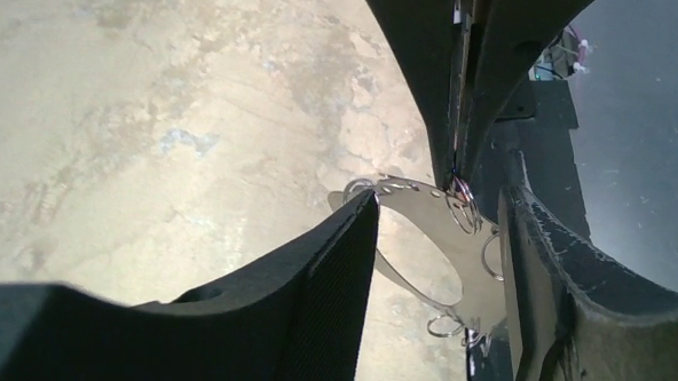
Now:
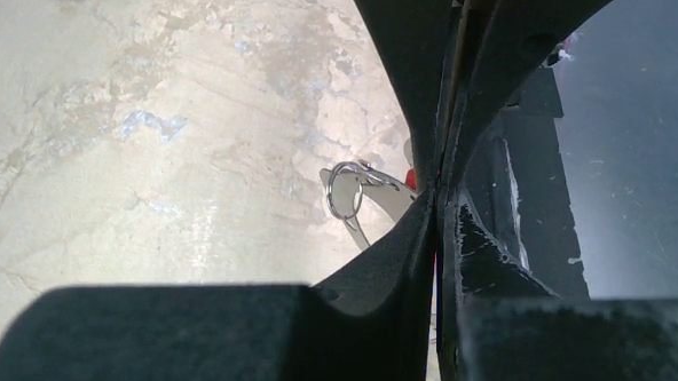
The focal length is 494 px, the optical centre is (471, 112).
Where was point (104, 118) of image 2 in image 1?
[144, 136]
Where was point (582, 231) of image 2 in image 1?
[597, 240]
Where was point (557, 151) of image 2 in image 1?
[572, 162]
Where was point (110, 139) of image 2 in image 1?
[149, 155]
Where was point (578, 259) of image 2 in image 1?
hidden
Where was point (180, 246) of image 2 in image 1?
[213, 256]
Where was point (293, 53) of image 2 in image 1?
[317, 71]
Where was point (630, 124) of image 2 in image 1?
[645, 134]
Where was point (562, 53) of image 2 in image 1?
[577, 65]
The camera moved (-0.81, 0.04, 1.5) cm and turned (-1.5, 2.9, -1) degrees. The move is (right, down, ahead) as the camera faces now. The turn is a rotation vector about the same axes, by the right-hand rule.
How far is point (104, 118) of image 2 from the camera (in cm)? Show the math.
Match in image 1: (144, 136)
Lens distortion: small
Corrected for the turn = (144, 136) rotated by (1.5, -2.9, 1) degrees = (107, 118)
Shift in x = 107 − 104 = 3 px, too small to triangulate
Estimated depth ≈ 45.0 cm
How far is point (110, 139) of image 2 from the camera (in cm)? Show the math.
Match in image 1: (149, 155)
Lens distortion: small
Corrected for the turn = (149, 155) rotated by (1.5, -2.9, 1) degrees = (112, 137)
Shift in x = 112 − 110 = 2 px, too small to triangulate
Estimated depth ≈ 43.9 cm
